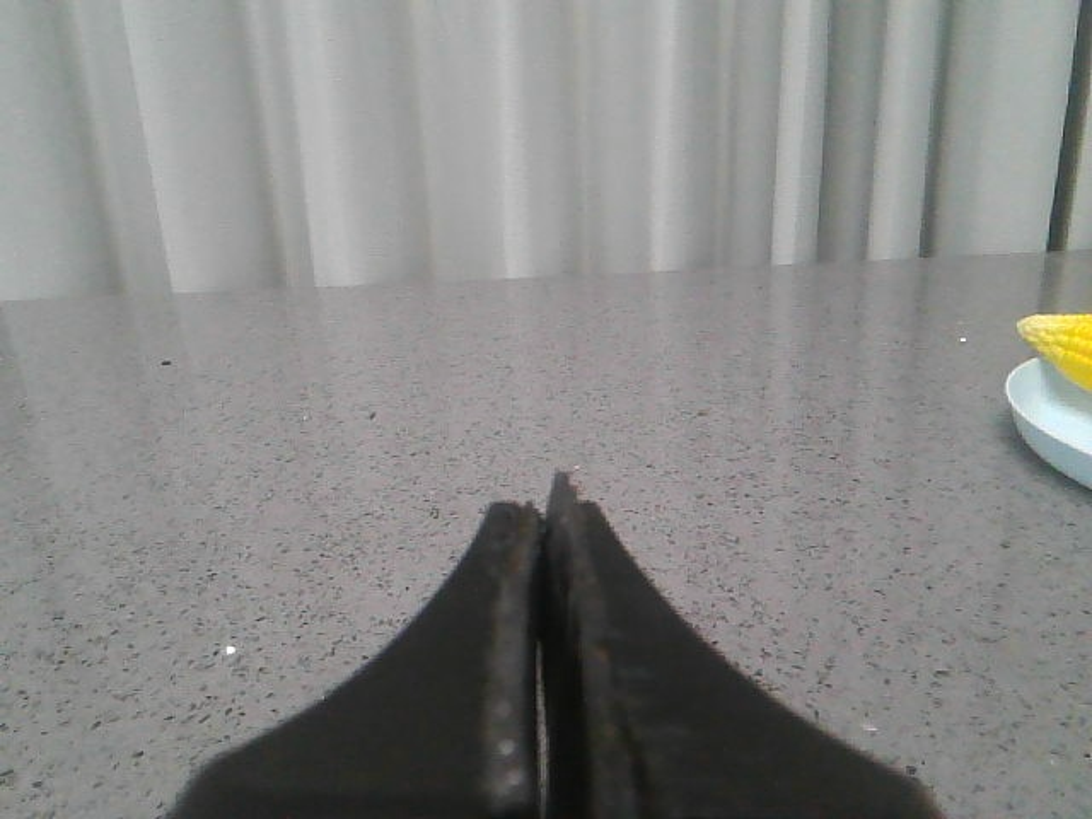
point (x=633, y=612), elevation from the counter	11.6 centimeters.
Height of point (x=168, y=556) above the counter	0.0 centimeters.
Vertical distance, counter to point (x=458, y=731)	12.2 centimeters.
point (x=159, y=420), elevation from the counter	0.0 centimeters.
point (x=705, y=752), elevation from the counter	12.1 centimeters.
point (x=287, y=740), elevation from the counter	12.3 centimeters.
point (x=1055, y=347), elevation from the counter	3.2 centimeters.
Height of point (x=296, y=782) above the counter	12.5 centimeters.
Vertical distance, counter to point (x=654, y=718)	12.0 centimeters.
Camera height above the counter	16.9 centimeters.
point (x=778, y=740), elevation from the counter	12.0 centimeters.
